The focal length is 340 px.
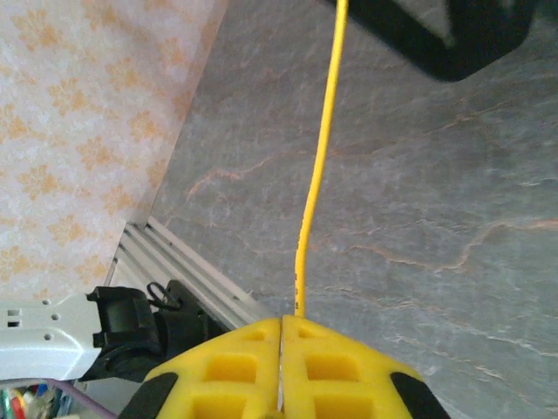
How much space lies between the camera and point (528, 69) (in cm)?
25.6

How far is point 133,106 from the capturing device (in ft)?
1.973

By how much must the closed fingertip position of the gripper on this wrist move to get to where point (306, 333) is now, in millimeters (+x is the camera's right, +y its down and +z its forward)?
(5, -5, -11)

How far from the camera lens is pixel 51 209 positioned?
22.22 inches

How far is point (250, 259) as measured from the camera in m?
0.412

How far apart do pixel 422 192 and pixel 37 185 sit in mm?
570

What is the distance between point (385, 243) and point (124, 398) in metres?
0.486

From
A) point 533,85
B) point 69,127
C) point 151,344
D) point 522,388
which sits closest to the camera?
point 522,388

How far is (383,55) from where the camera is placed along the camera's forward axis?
0.346 meters

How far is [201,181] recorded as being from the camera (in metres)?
0.516

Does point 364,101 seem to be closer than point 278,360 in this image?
No

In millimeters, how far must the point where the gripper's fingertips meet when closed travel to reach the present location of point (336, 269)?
244

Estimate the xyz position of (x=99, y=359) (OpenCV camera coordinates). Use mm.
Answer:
(-167, 139, 308)

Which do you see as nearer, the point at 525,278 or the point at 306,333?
the point at 306,333

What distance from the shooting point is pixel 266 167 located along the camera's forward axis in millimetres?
427

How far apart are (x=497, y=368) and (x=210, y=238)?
35.1cm

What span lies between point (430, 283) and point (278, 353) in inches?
9.23

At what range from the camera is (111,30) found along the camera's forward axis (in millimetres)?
542

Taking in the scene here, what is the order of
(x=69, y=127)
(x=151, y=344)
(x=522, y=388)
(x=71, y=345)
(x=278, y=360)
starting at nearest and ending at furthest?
(x=278, y=360), (x=522, y=388), (x=71, y=345), (x=151, y=344), (x=69, y=127)

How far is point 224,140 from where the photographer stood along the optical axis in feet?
1.639

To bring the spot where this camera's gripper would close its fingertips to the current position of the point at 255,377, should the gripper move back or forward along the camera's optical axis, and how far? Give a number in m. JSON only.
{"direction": "back", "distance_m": 0.026}

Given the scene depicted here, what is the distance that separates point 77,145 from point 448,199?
0.562 m

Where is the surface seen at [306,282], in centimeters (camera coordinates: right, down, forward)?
(2.5, 7.8, 35.1)

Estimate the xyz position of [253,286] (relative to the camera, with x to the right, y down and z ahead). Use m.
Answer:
(-0.034, 0.094, 0.399)

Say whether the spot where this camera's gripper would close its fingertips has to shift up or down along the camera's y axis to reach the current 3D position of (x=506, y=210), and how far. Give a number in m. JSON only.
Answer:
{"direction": "up", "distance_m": 0.032}

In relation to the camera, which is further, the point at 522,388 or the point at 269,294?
the point at 269,294

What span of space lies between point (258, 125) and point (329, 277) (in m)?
0.228
